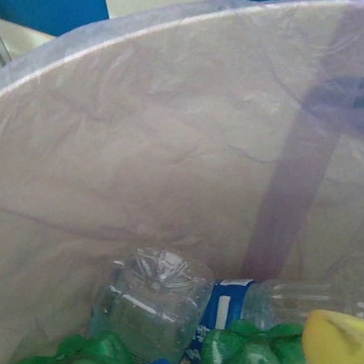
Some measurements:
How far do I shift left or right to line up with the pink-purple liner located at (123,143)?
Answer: 8 mm left
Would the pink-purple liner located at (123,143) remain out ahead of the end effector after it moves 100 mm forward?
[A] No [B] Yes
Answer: [A]
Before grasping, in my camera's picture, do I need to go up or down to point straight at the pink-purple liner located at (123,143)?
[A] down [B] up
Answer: [B]
